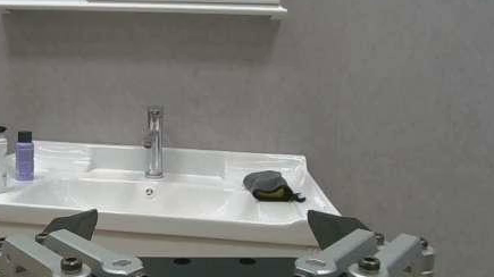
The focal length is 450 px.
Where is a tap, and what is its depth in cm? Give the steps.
Position in the image: (156, 112)
Opposite edges: (153, 106), (153, 178)
Apparent size = 178 - 106 = 72 px
Actual size ≈ 19.6 cm
Distance = focal length · actual size / apparent size = 450 · 19.6 / 72 = 122.5 cm
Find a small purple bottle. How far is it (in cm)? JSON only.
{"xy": [24, 147], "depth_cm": 109.3}
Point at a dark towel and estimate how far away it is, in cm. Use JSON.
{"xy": [269, 186], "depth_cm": 100.8}
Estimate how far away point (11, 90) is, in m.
1.292
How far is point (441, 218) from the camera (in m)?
1.201
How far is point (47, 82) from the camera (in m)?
1.277
